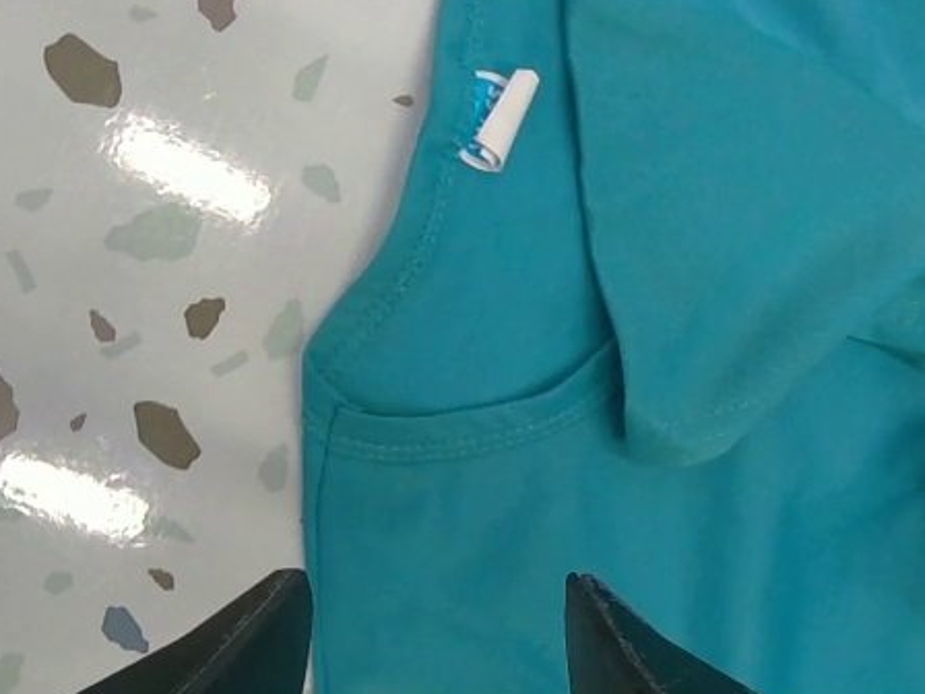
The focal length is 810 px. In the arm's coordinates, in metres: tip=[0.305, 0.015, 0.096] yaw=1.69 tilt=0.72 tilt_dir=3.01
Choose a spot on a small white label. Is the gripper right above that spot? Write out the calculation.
Small white label: at (500, 98)
Going straight down, the gripper lands at: (383, 499)
Error right in the image: about 0.032 m
Error up in the image: about 0.110 m
Image right, in the arm's axes = (cos(yaw), sin(yaw)) = (cos(1.69), sin(1.69)) = (-0.119, 0.993)
Image up, in the arm's axes = (-sin(yaw), cos(yaw)) = (-0.993, -0.119)
Move = error right * image right + error up * image up = 0.032 * (-0.119, 0.993) + 0.110 * (-0.993, -0.119) = (-0.113, 0.019) m
Goal = tip + move = (0.305, 0.015) + (-0.113, 0.019) = (0.192, 0.034) m
Distance to move = sqrt((-0.113)^2 + 0.019^2) = 0.115 m
Lined up (within 0.02 m)? 0.115 >= 0.02, so no
